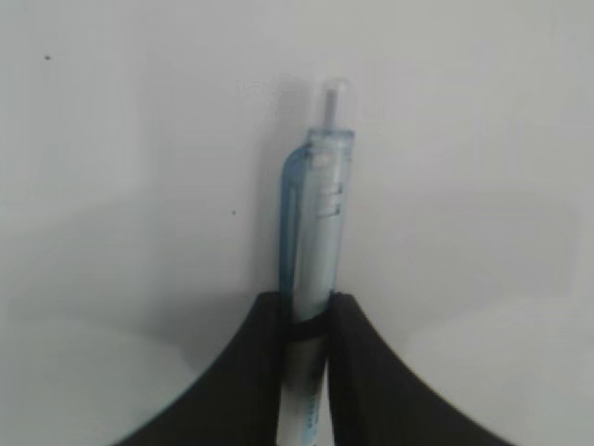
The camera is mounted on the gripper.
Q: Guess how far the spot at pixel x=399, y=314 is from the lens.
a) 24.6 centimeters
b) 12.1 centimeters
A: b) 12.1 centimeters
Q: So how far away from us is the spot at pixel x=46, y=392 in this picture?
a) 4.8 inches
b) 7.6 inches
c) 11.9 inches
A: a) 4.8 inches
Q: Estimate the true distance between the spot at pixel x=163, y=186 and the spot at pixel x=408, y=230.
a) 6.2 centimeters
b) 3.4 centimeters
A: a) 6.2 centimeters
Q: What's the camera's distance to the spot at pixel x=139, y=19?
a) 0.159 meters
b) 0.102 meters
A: b) 0.102 meters
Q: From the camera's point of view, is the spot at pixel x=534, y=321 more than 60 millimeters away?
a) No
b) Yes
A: b) Yes
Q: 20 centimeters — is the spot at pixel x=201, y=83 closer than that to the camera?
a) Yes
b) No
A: a) Yes
